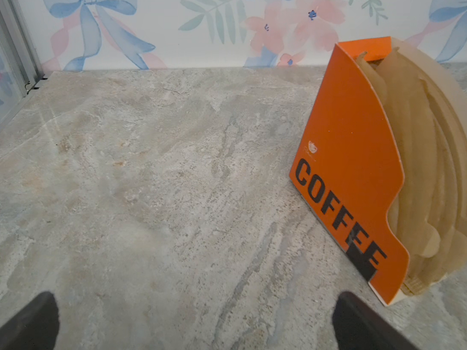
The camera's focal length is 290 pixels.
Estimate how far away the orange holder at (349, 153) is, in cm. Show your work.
True span: about 13.9 cm
Opposite edges: (335, 45), (355, 265)
Span in the image = sqrt((355 - 335)^2 + (265 - 45)^2) = 221 px
Depth = focal length * true span / span in the image = 290 * 13.9 / 221 = 18.2 cm
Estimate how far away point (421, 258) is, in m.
0.180
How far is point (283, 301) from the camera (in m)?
0.187
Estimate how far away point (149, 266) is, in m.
0.209
